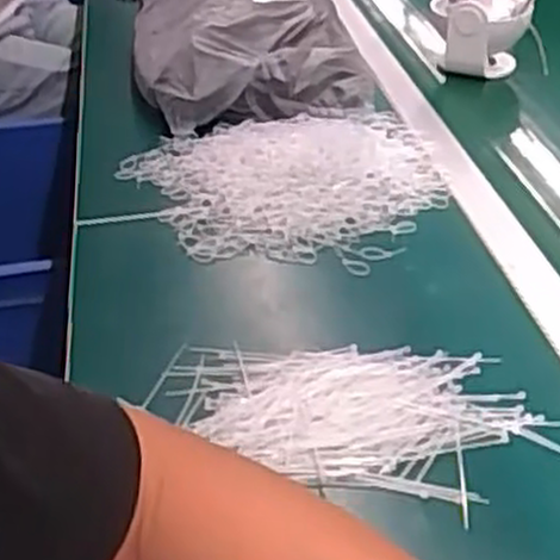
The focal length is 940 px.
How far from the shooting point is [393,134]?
0.952 metres

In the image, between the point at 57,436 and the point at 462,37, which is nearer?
the point at 57,436

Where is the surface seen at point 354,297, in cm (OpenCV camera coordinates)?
(5.8, 1.2, 74.2)

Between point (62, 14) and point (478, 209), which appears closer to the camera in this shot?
point (478, 209)

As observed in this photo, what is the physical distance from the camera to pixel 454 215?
83.9 cm

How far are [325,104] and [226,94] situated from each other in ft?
0.349

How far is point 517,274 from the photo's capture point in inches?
29.98

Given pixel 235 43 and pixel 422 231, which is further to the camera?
pixel 235 43

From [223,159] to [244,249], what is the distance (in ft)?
0.452

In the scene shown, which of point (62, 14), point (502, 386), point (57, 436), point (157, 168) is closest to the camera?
point (57, 436)

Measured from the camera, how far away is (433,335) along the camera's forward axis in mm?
690

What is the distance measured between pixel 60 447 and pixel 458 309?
437mm

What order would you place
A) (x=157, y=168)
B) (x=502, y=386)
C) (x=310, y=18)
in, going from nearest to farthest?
(x=502, y=386), (x=157, y=168), (x=310, y=18)

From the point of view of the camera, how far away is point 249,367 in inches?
26.36

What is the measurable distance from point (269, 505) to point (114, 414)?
2.79 inches

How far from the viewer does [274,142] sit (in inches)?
35.71

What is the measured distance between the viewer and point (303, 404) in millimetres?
627

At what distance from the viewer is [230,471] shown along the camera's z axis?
38.5 cm

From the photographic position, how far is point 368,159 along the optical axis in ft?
2.920

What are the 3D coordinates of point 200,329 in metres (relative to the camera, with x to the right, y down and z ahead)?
(-0.061, 0.036, 0.726)

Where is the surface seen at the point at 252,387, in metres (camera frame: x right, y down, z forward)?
(-0.019, 0.072, 0.651)

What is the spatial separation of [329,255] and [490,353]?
172 millimetres

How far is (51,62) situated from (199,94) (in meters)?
0.661
